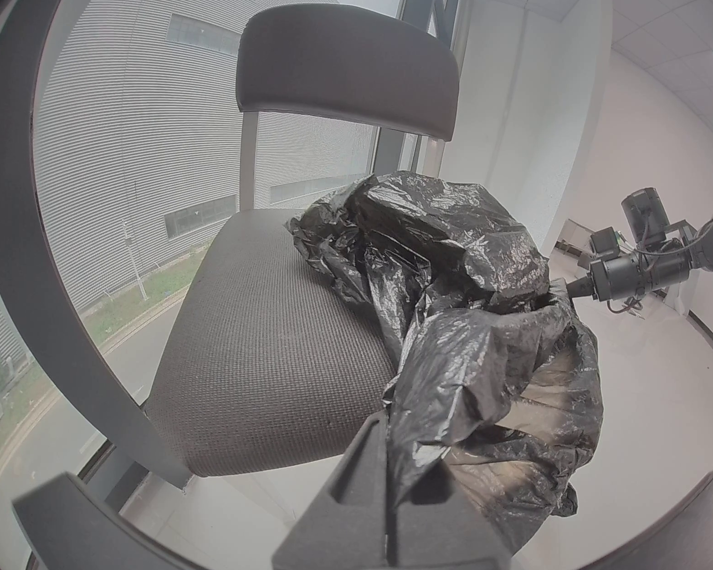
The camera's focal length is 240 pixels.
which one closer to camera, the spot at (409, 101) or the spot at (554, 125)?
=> the spot at (409, 101)
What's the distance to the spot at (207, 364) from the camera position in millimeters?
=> 113 millimeters
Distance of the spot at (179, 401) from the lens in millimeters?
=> 95 millimeters
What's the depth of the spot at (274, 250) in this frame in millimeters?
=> 239 millimeters
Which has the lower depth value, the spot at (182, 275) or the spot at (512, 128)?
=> the spot at (182, 275)
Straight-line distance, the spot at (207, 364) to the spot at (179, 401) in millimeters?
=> 24 millimeters
